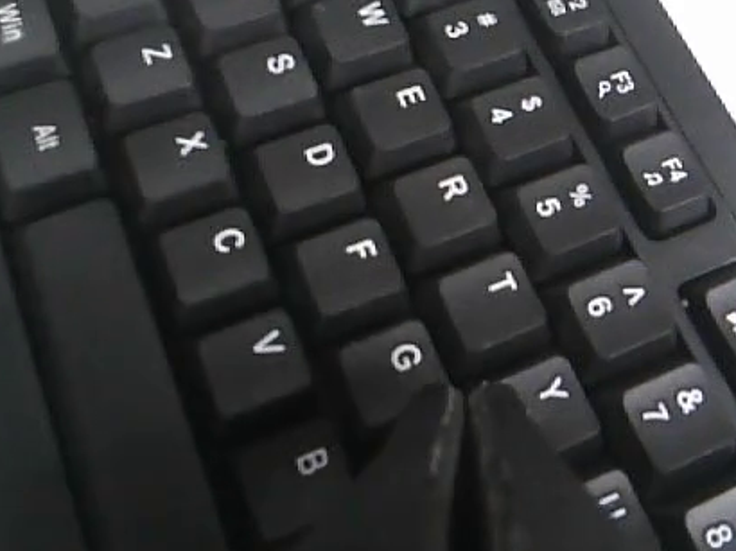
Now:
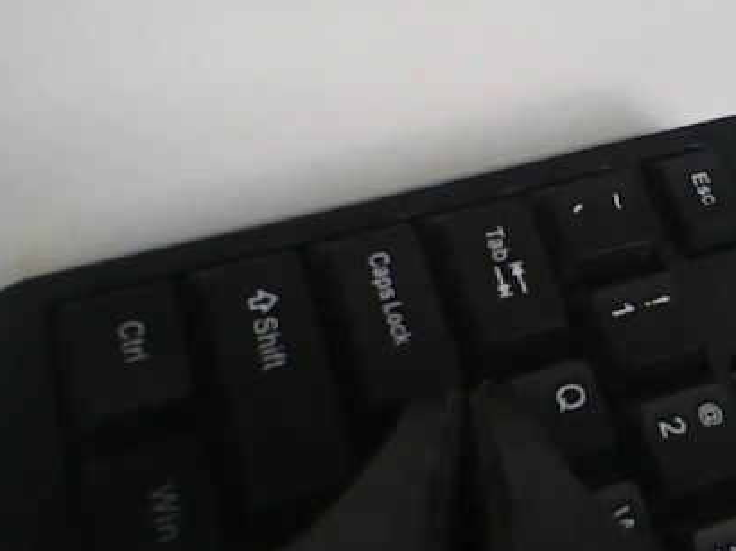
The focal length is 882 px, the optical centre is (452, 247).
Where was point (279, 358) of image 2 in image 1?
out of view
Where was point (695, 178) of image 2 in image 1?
out of view
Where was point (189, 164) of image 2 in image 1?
out of view
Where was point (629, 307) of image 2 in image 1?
out of view
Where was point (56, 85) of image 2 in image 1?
out of view
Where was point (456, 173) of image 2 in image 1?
out of view
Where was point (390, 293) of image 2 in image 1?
out of view
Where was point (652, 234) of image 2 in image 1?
out of view
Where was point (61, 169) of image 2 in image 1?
out of view
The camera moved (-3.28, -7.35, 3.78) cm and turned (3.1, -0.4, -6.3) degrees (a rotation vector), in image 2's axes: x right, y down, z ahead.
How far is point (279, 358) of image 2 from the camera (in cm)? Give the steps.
Same point in image 1: out of view, so can't triangulate
Estimated depth ≈ 12.9 cm
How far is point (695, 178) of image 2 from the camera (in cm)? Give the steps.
Same point in image 1: out of view, so can't triangulate
Estimated depth ≈ 15.1 cm
